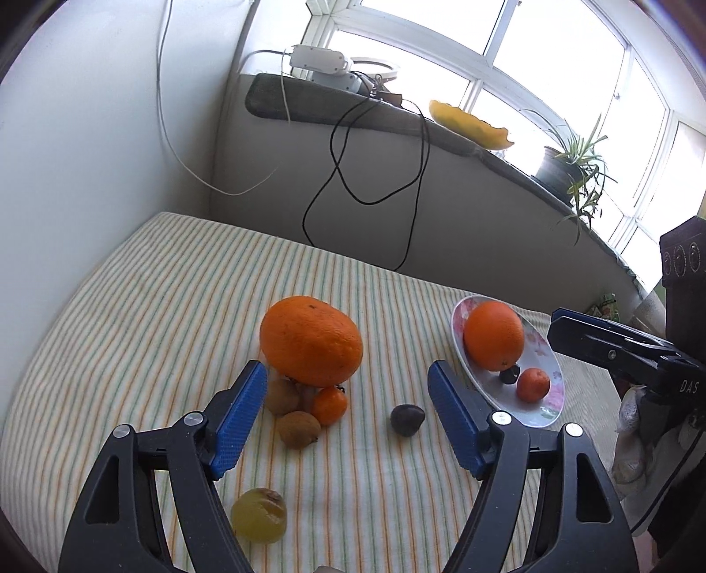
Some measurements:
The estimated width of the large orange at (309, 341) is 0.070 metres.
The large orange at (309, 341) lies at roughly 0.158 metres from the camera.
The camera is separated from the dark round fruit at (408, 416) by 0.182 metres.
